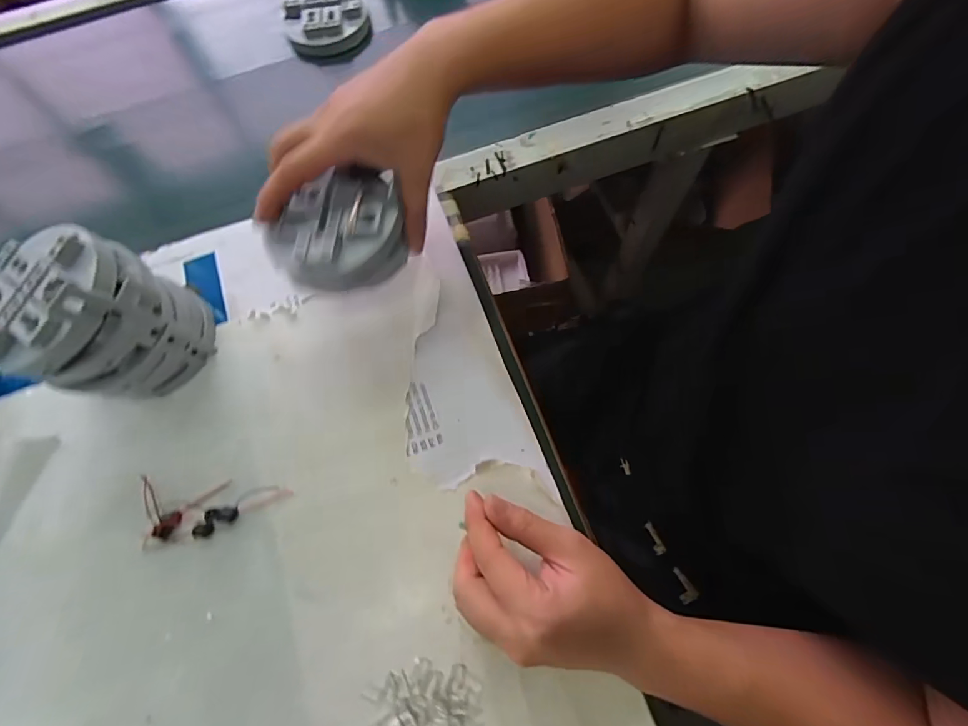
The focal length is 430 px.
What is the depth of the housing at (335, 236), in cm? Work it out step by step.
Edge pixels: (262, 228), (405, 228)
True size: about 10.7 cm
Size in pixels = 405 - 262 = 143 px
Depth = focal length * true size / size in pixels = 430 * 10.7 / 143 = 32.2 cm
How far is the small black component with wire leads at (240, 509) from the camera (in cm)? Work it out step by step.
Edge pixels: (191, 535), (286, 488)
True size: about 8.2 cm
Size in pixels = sqrt((286 - 191)^2 + (535 - 488)^2) = 106 px
Depth = focal length * true size / size in pixels = 430 * 8.2 / 106 = 33.3 cm
